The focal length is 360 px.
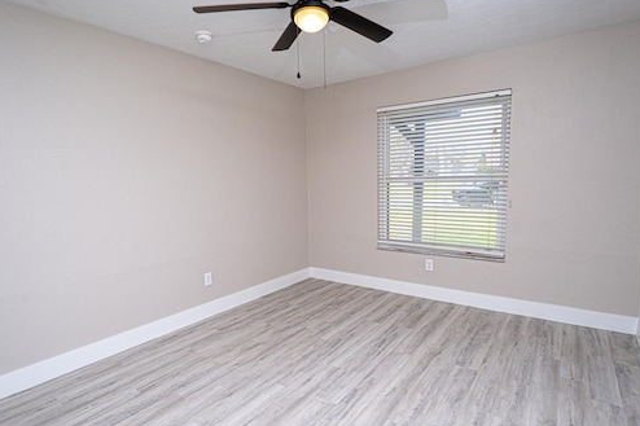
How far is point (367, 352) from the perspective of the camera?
2743mm

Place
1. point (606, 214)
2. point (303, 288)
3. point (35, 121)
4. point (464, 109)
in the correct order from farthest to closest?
point (303, 288)
point (464, 109)
point (606, 214)
point (35, 121)

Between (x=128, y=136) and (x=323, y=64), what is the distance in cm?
194

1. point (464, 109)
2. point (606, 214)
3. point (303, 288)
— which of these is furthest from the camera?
point (303, 288)

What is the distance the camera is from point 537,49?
128 inches

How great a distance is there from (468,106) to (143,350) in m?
3.66

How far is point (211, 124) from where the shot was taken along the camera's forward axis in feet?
11.4

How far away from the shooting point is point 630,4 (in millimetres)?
2595

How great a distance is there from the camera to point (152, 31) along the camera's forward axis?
2.74m

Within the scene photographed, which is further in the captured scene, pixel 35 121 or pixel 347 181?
pixel 347 181

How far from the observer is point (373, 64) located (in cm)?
374

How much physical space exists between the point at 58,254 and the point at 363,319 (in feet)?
8.29

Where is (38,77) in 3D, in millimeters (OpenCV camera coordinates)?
(-1836, -882, 2317)

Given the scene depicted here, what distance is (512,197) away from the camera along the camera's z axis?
3.45m

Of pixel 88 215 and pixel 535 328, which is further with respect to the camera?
pixel 535 328

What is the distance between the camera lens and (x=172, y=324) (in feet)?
10.3

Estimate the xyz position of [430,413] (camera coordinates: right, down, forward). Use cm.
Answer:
(62, 114, 204)

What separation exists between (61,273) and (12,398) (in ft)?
2.64

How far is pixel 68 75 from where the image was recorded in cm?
246

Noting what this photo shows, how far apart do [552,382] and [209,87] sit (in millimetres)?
3578

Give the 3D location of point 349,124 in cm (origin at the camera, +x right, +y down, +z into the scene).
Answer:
(34, -105, 442)

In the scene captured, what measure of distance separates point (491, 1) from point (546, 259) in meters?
2.18

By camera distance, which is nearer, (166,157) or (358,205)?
(166,157)
